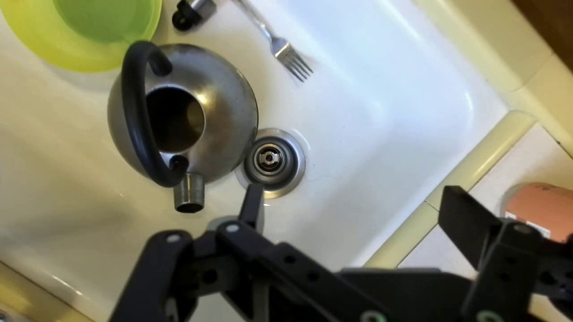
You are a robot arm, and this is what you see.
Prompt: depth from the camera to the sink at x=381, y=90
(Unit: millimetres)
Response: Roughly 488 millimetres from the viewpoint.

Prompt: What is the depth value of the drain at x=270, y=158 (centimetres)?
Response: I'd say 49.6 centimetres.

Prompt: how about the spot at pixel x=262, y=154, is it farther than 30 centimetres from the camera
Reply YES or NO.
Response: YES

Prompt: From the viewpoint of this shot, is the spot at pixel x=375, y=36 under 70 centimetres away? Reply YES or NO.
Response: YES

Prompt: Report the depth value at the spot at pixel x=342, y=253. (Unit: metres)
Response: Depth: 0.538 metres.

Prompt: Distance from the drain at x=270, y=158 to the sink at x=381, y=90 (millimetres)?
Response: ~195 millimetres

